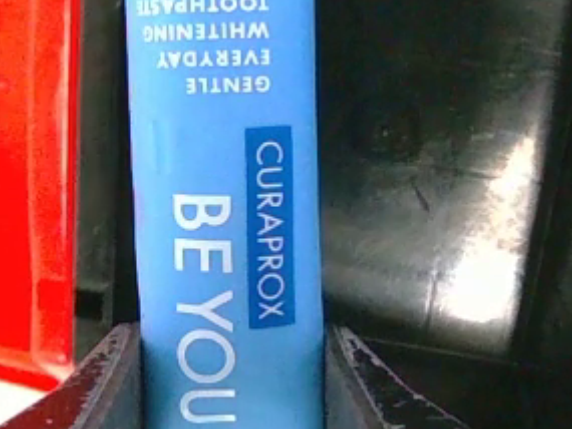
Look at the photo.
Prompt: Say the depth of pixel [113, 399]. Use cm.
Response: 10.2cm

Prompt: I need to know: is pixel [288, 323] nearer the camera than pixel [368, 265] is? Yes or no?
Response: Yes

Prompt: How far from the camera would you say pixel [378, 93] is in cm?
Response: 21.9cm

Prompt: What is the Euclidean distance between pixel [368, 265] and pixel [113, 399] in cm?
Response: 13.8cm

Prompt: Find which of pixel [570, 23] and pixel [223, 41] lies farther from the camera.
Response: Pixel [570, 23]

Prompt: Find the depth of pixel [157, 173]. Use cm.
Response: 12.1cm

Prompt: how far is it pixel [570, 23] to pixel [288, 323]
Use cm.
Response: 12.8cm

